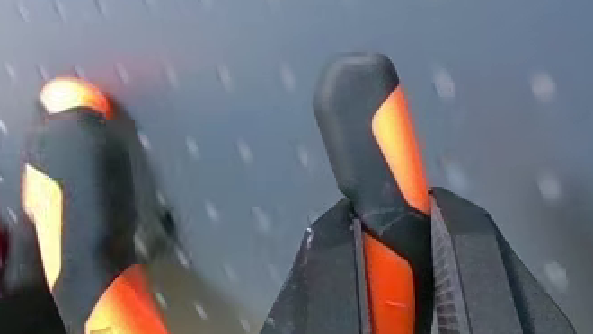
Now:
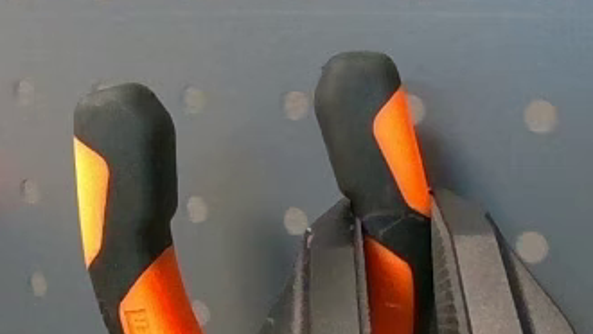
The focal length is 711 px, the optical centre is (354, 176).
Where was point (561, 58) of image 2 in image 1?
out of view
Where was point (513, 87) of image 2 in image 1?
out of view
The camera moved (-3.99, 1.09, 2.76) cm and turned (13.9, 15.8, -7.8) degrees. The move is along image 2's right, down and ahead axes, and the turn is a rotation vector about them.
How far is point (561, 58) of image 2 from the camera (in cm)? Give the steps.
In image 1: out of view, so can't triangulate
Depth by eye ≈ 13.3 cm
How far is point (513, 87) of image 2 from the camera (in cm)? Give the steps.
In image 1: out of view, so can't triangulate
Depth by eye ≈ 13.7 cm
